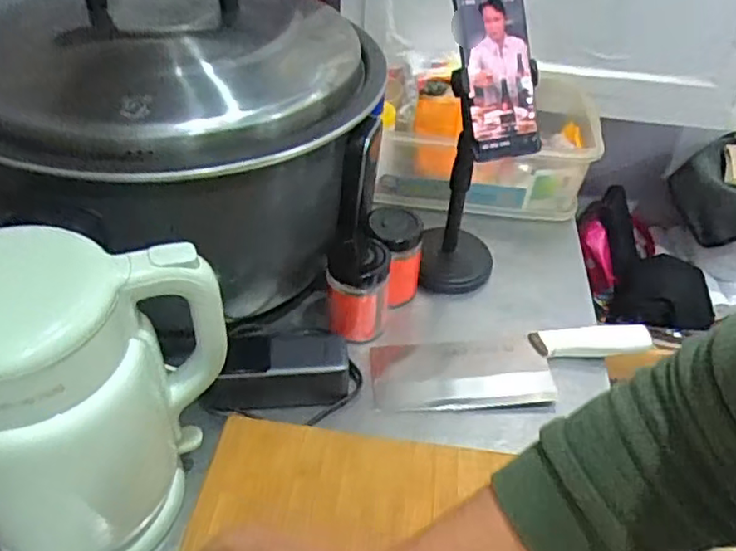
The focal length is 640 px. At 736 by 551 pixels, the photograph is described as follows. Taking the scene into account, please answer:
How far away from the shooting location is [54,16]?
618 mm

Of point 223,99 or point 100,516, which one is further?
point 223,99

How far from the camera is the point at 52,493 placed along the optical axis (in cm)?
46.4

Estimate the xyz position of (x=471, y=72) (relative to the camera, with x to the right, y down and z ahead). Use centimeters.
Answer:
(9.6, -18.9, 60.0)

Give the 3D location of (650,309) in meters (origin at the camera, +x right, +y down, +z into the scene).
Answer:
(0.481, 0.057, 1.099)

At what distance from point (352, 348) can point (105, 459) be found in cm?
28.2

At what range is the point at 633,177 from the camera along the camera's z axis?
1320mm

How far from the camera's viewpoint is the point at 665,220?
137.3 centimetres

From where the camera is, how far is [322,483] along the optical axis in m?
0.543

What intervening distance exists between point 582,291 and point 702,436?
18.35 inches

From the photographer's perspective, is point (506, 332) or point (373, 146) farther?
point (506, 332)

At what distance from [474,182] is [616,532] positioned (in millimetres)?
581

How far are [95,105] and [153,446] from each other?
0.920ft

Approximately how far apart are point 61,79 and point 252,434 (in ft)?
1.172

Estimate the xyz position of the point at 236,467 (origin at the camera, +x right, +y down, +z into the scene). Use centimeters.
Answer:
(-11.6, 16.9, 56.6)

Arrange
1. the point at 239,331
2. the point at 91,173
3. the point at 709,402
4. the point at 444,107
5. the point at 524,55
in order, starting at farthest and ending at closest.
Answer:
the point at 444,107 → the point at 239,331 → the point at 524,55 → the point at 91,173 → the point at 709,402

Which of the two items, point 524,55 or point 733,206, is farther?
point 733,206

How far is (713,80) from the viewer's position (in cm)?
97.0

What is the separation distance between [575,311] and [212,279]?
480mm

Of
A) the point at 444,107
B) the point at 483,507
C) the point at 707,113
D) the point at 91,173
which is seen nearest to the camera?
the point at 483,507

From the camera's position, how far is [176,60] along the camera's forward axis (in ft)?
1.906

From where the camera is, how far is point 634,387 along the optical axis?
0.376m

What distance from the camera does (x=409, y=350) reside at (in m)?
0.697
